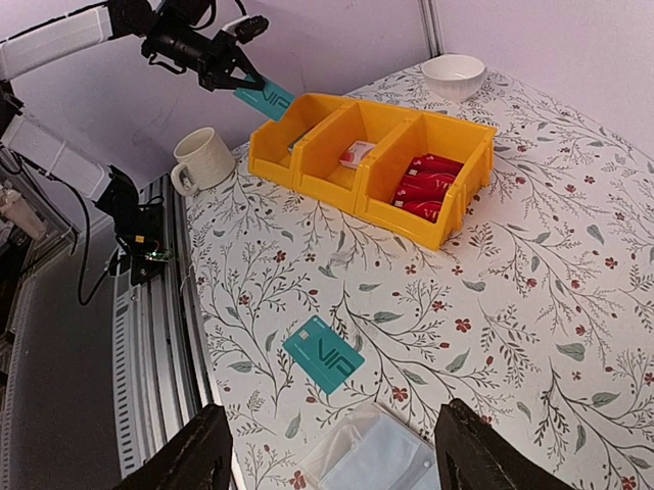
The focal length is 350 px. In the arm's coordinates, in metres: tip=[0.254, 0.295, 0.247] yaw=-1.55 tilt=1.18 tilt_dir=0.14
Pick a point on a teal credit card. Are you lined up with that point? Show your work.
Teal credit card: at (321, 352)
Going straight down, the gripper lands at: (406, 467)
Offset right in the image ≈ -0.079 m
Offset up in the image ≈ 0.131 m
Image right, in the arm's axes = (cos(yaw), sin(yaw)) = (cos(-1.55), sin(-1.55)) = (0.021, -1.000)
Image up, in the arm's axes = (-sin(yaw), cos(yaw)) = (1.000, 0.021)
Move = offset right × image right + offset up × image up = -0.079 × (0.021, -1.000) + 0.131 × (1.000, 0.021) = (0.129, 0.082) m
New position = tip + move = (0.254, 0.295) + (0.129, 0.082) = (0.383, 0.377) m
Length of the move = √(0.129² + 0.082²) = 0.153 m
Lined up (within 0.02 m)? 0.153 ≥ 0.02, so no
